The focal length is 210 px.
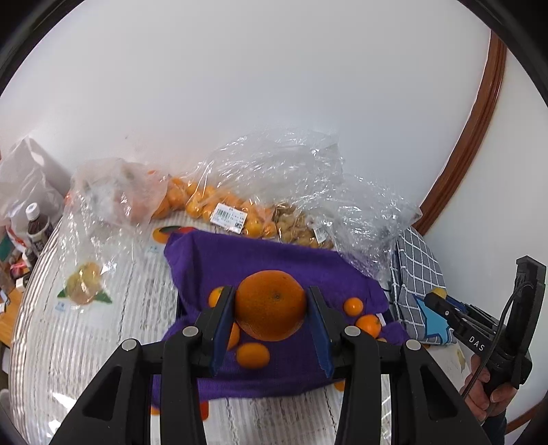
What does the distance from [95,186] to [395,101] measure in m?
0.617

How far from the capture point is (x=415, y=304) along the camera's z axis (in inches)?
14.50

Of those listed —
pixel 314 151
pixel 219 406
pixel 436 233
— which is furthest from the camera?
pixel 436 233

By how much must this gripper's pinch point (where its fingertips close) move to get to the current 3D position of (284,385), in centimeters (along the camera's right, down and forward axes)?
(1.4, 11.7, 4.7)

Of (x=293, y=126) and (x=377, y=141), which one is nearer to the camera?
(x=293, y=126)

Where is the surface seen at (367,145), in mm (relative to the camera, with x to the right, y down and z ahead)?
(232, -220, 434)

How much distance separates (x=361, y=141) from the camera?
0.426 metres

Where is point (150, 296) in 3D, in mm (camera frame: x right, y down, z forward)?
(-153, 75, 229)

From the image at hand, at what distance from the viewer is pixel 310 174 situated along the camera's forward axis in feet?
1.306

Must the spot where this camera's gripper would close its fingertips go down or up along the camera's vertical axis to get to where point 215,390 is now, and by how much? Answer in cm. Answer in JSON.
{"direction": "down", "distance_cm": 10.8}

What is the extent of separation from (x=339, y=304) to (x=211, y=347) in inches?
11.58

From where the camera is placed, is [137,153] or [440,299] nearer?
[440,299]

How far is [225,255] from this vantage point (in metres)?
0.305

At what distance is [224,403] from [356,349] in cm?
19.1

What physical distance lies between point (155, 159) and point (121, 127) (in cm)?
10.7

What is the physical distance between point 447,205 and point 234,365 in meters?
0.770

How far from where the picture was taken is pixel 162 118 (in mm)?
312

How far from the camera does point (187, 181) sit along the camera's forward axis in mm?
348

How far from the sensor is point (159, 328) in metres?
0.206

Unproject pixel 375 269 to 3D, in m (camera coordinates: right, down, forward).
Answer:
(0.201, 0.062, 0.367)

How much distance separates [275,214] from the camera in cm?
40.2

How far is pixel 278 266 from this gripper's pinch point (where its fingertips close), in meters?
0.210

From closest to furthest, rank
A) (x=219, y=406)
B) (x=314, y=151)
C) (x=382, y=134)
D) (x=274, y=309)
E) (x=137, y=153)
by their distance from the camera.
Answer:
(x=274, y=309) < (x=219, y=406) < (x=314, y=151) < (x=137, y=153) < (x=382, y=134)

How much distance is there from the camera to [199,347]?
73 mm

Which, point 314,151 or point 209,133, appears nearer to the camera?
point 314,151

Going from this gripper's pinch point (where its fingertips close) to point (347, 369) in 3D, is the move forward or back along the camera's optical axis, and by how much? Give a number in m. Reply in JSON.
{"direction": "back", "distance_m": 0.066}

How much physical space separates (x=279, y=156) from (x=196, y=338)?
36.2 centimetres
